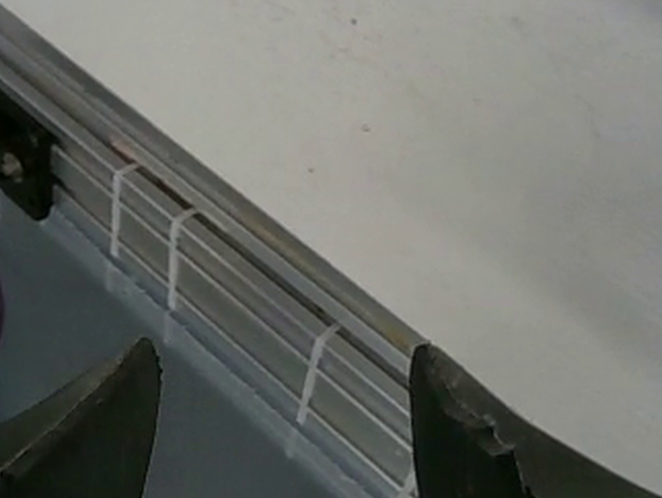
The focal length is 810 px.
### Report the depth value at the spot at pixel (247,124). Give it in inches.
I'd estimate 13.5 in.

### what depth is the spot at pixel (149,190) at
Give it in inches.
17.0 in, roughly.

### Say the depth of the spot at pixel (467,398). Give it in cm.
Depth: 11.5 cm.

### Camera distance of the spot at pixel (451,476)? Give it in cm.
Close to 10.7 cm.

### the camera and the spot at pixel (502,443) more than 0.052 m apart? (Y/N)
Y.

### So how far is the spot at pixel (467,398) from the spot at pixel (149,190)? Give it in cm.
Somewhere around 34.2 cm.

